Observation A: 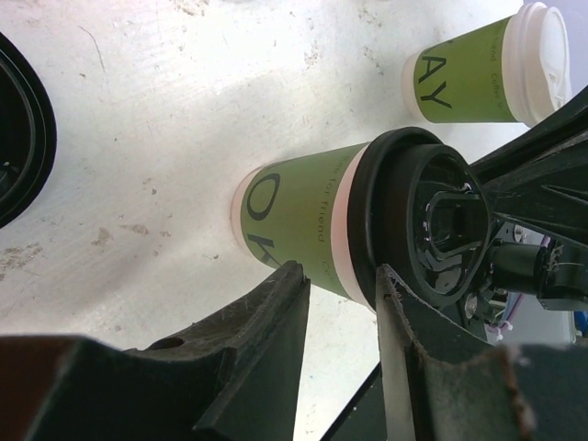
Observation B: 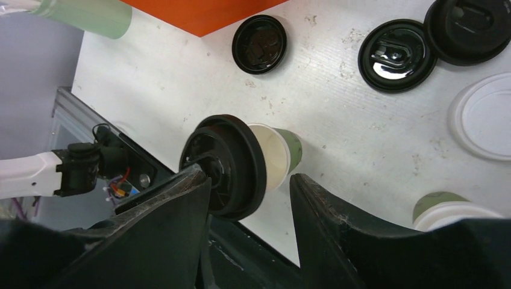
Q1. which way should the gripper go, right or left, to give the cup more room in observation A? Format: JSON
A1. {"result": "left"}

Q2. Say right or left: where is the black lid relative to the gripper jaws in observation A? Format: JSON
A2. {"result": "left"}

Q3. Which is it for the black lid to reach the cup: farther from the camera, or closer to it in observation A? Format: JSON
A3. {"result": "farther"}

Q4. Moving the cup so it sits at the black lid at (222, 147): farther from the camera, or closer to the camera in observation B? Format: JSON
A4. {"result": "closer"}

